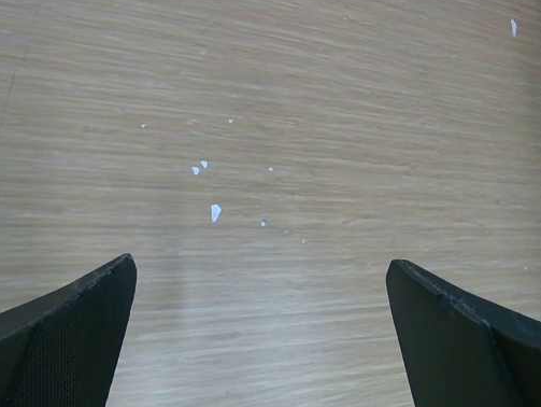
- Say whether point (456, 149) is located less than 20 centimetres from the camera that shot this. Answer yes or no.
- no
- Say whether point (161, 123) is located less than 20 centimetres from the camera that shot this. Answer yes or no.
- no
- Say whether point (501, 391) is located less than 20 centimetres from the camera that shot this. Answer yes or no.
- yes
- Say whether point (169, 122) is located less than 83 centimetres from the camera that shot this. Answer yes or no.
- yes
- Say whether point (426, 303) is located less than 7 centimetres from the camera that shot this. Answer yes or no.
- no
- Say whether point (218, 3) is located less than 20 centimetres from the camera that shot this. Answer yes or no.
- no
